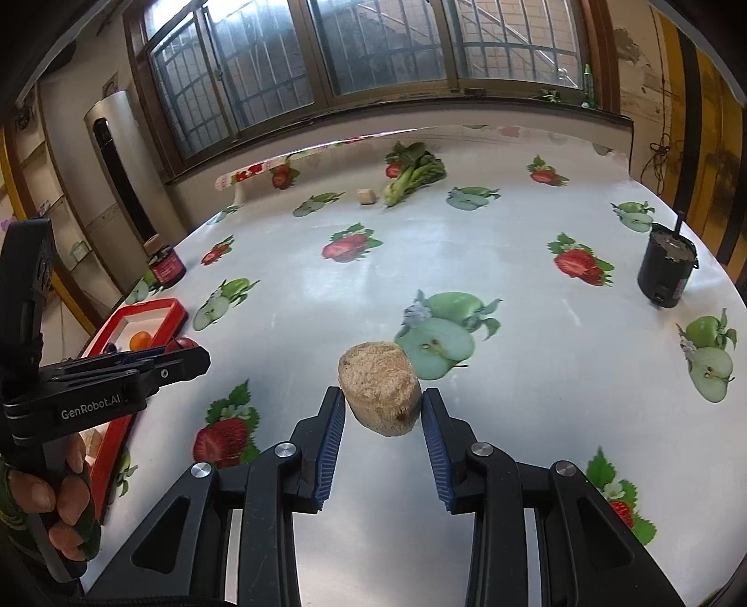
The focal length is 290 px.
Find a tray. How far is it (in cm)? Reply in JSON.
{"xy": [159, 306], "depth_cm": 31.5}
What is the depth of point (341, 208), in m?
0.43
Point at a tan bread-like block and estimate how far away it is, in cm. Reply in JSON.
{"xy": [379, 392], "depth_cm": 10.8}
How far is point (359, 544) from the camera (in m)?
0.12
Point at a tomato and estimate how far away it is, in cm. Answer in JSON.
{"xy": [180, 344], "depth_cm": 16.0}
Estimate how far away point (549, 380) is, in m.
0.17
